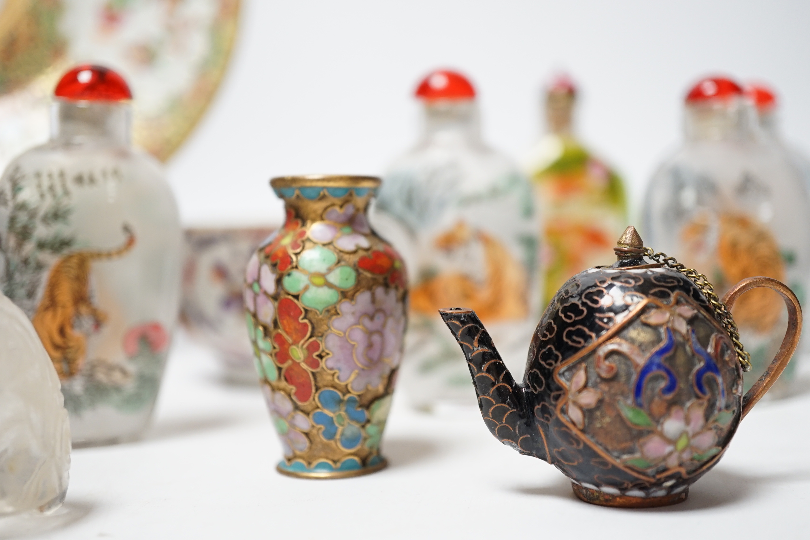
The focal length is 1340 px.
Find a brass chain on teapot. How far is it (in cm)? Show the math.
Position in the image: (712, 299)
Edges: (650, 248), (749, 371)
Apparent size = √((749 − 650)² + (371 − 248)²) = 158 px
Real size ≈ 2.8 cm
Depth = focal length × real size ÷ apparent size = 1340 × 2.8 ÷ 158 = 23.7 cm
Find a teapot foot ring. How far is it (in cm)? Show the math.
Position in the image: (626, 499)
Edges: (573, 493), (685, 499)
Apparent size = √((685 − 573)² + (499 − 493)²) = 112 px
Real size ≈ 1.9 cm
Depth = focal length × real size ÷ apparent size = 1340 × 1.9 ÷ 112 = 22.7 cm
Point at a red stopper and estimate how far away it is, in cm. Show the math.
Position in the image: (92, 85)
Edges: (57, 84), (129, 87)
Apparent size = √((129 − 57)² + (87 − 84)²) = 72 px
Real size ≈ 1.5 cm
Depth = focal length × real size ÷ apparent size = 1340 × 1.5 ÷ 72 = 27.9 cm
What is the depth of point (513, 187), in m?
0.328
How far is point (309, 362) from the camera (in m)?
0.252
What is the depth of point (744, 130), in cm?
33.3
